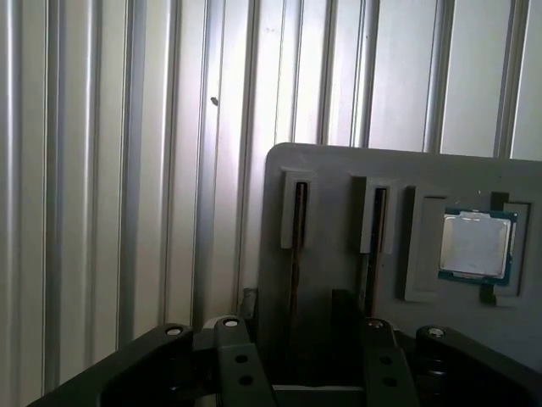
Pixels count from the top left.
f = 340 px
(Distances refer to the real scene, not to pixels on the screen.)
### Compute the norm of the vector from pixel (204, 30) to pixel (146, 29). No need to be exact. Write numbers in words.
three centimetres

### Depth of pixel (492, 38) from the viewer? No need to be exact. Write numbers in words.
seventeen centimetres

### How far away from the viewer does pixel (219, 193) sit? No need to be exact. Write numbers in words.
eighteen centimetres

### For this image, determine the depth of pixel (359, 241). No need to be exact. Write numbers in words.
sixteen centimetres

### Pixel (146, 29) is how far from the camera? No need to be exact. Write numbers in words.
seventeen centimetres

